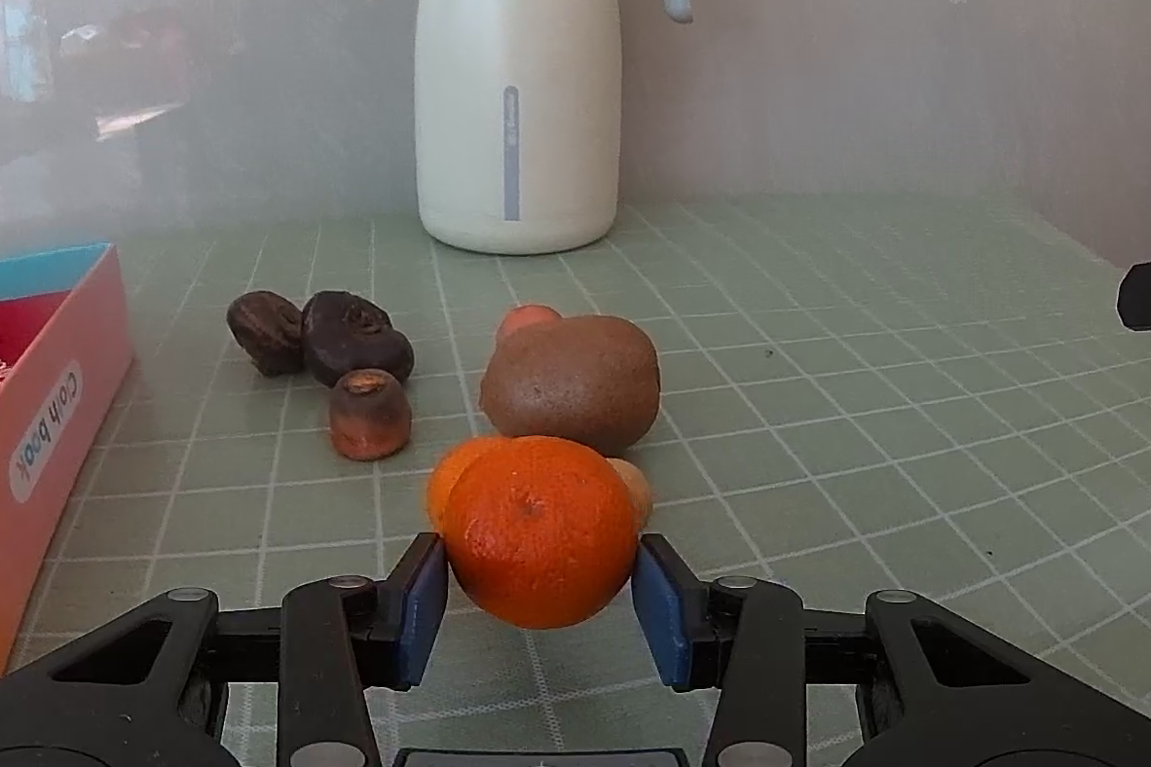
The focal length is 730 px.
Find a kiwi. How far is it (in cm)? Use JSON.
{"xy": [573, 390], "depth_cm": 23.1}
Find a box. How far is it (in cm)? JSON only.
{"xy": [56, 385], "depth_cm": 21.7}
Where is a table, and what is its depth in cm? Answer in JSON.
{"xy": [884, 405], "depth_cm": 28.5}
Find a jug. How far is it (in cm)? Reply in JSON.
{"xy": [514, 93], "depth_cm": 38.3}
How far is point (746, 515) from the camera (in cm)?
22.7
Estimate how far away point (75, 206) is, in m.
0.473
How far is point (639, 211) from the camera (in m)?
0.513
